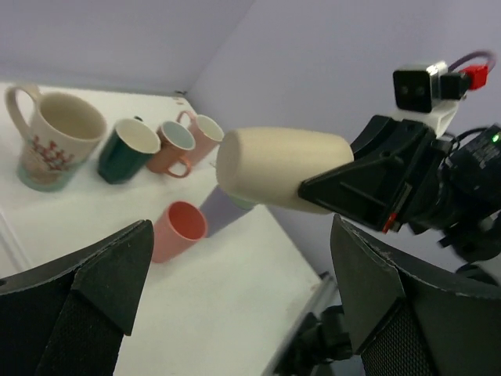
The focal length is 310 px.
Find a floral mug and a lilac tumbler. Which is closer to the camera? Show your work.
Floral mug: pixel (65, 137), depth ≈ 40.4 cm
Lilac tumbler: pixel (221, 209), depth ≈ 59.8 cm
Compare the depths: 40.4 < 59.8
Closer: floral mug
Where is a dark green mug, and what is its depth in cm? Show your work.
Position in the image: (133, 142)
Edges: (99, 174), (147, 127)
Size in pixels = √((147 - 99)² + (174 - 127)²) = 67 px
True size ≈ 12.4 cm
Distance from the camera = focal length × true size / size in pixels = 310 × 12.4 / 67 = 57.4 cm
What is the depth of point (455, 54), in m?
0.671
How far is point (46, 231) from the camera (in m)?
0.445
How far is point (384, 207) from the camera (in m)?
0.261
